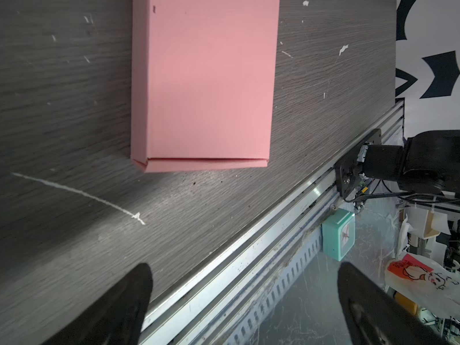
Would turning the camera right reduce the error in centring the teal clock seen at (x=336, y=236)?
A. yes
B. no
A

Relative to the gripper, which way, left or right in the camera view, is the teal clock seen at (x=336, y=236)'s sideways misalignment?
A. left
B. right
B

